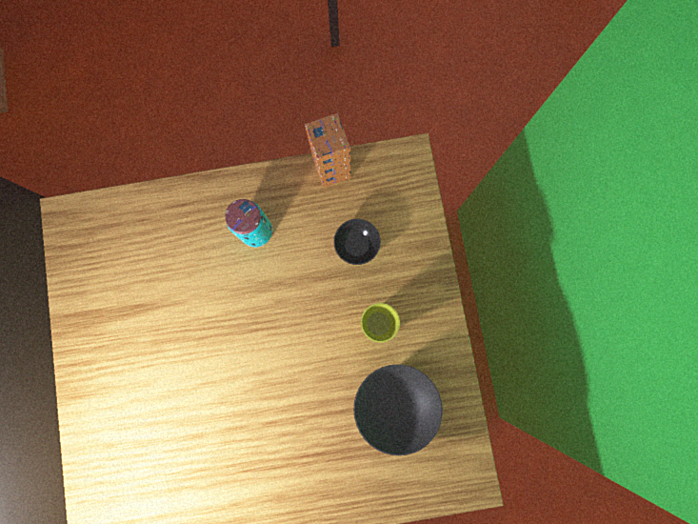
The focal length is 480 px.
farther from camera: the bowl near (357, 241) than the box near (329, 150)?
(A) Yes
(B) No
A
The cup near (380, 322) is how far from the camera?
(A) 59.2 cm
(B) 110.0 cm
B
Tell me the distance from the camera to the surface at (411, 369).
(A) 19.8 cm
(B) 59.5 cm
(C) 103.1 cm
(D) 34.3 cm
C
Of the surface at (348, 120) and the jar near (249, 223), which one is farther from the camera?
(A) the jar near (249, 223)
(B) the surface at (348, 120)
B
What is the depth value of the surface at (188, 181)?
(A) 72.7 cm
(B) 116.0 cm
B
